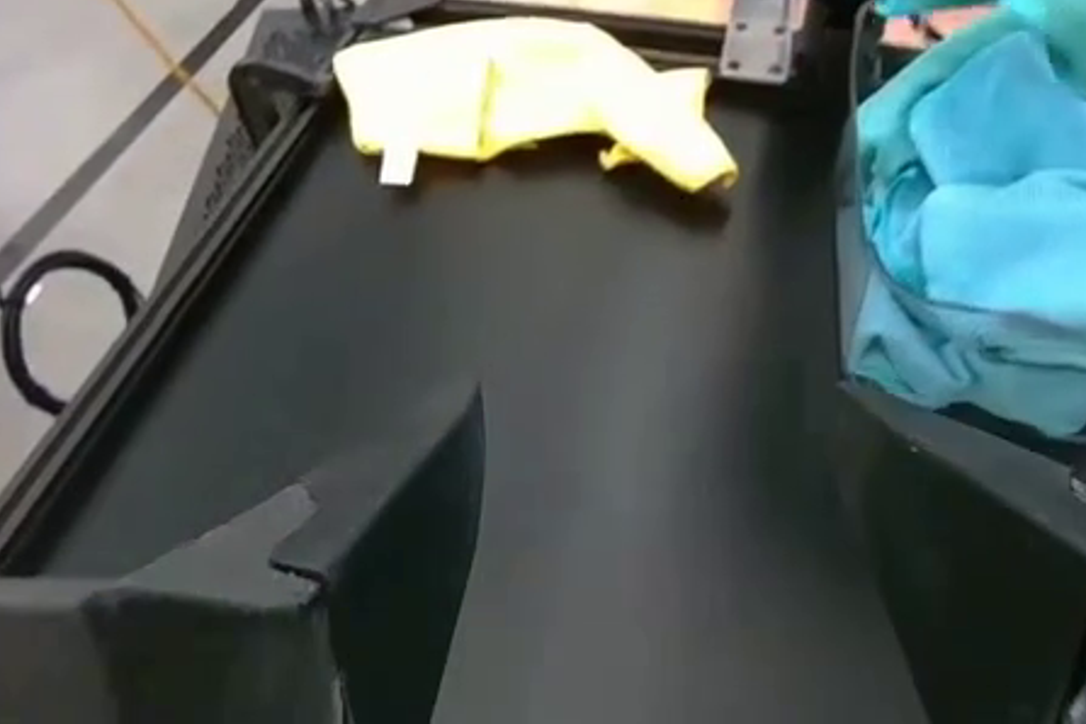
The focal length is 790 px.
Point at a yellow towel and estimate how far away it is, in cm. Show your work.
Location: (535, 93)
Edges: (342, 97), (702, 106)
Apparent size = sqrt((702 - 342)^2 + (106 - 97)^2) = 360 px
Actual size: about 25.5 cm
Distance from the camera = focal length * actual size / apparent size = 790 * 25.5 / 360 = 56.0 cm
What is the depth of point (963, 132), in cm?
39.1
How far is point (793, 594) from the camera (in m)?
0.353
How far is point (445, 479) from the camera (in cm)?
8.6
